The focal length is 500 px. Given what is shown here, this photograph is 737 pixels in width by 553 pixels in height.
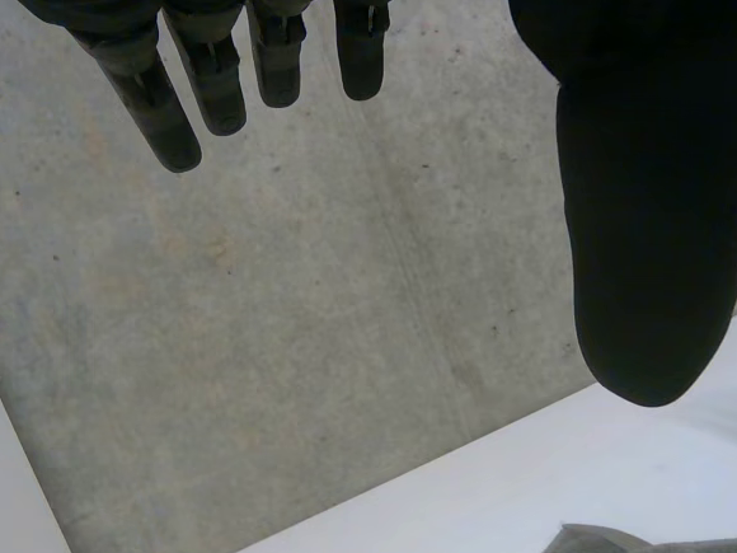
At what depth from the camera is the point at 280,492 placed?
713 millimetres

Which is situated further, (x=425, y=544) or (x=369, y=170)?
(x=369, y=170)

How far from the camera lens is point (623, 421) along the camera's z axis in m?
0.660

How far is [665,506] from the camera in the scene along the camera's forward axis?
47.2 cm

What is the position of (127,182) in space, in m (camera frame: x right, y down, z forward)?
(-0.321, -0.125, 0.673)

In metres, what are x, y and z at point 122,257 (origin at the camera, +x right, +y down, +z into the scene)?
(-0.328, -0.025, 0.672)

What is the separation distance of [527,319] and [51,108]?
2.419ft

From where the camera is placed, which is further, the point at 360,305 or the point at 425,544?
the point at 360,305

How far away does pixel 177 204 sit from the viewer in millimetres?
684

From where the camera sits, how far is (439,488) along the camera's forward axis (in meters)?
0.681

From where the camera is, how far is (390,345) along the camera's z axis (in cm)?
74.4

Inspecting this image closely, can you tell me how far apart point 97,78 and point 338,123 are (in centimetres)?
32.2

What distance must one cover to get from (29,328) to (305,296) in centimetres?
35.9

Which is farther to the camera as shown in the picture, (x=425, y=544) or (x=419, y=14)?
(x=419, y=14)

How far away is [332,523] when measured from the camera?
2.266ft

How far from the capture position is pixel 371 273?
0.737 metres

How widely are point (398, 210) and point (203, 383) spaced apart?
0.371 meters

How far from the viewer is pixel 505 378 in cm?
78.2

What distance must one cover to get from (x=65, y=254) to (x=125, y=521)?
368 mm

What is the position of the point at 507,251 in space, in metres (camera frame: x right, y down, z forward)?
(0.219, -0.040, 0.780)

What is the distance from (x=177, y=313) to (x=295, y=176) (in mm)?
251
